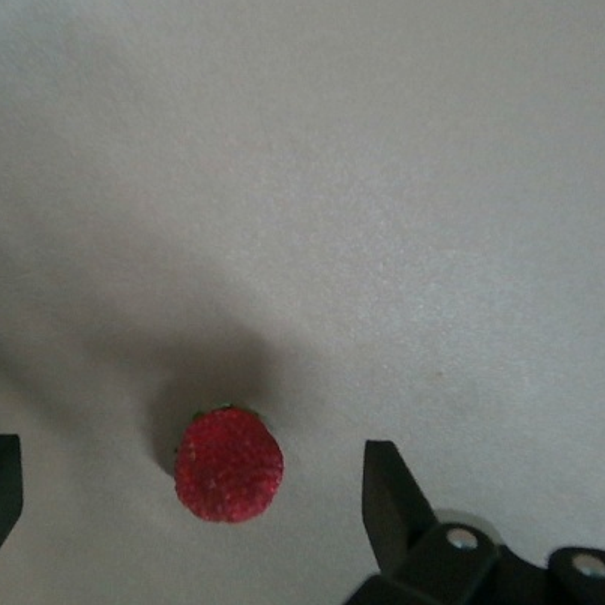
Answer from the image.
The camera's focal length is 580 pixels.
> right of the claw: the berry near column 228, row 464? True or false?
True.
